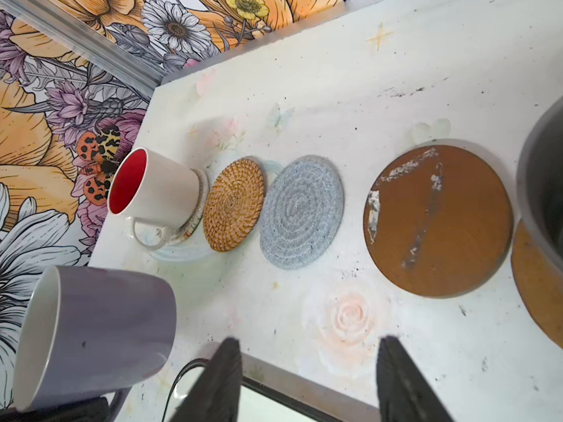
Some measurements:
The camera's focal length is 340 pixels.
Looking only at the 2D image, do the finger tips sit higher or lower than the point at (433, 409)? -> Higher
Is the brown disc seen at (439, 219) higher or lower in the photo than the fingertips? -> Higher
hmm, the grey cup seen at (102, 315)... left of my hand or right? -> Left
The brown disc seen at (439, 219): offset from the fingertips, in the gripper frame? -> Right: 10.0 centimetres; down: 6.0 centimetres; forward: 14.2 centimetres
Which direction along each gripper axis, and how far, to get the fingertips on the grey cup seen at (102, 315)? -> Left: 14.3 centimetres; down: 11.0 centimetres; forward: 10.8 centimetres
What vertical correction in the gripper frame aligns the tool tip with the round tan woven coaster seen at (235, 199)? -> Down: 13.3 centimetres
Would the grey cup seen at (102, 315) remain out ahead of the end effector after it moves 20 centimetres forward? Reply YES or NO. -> NO
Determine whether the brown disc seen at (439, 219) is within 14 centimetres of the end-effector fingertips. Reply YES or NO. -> NO
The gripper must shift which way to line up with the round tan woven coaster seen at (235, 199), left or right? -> Left
